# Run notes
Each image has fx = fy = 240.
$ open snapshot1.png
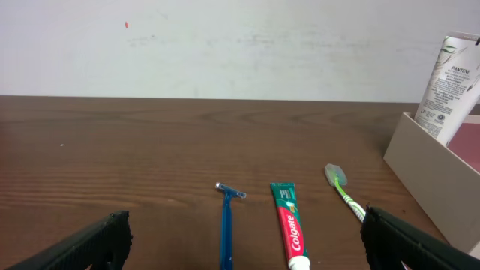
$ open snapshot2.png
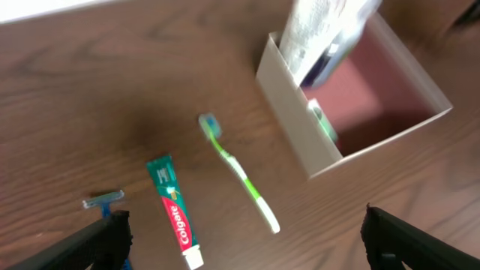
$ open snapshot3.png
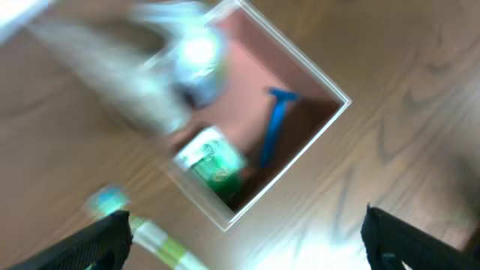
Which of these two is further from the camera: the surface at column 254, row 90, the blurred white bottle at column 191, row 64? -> the surface at column 254, row 90
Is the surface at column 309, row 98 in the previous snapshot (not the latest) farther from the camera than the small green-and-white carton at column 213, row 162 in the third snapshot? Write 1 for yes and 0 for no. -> 1
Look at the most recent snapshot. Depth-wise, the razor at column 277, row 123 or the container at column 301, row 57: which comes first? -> the container
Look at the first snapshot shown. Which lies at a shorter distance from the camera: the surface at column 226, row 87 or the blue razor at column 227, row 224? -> the blue razor at column 227, row 224
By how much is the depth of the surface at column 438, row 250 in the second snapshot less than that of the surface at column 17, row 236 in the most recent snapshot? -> 26.0 centimetres
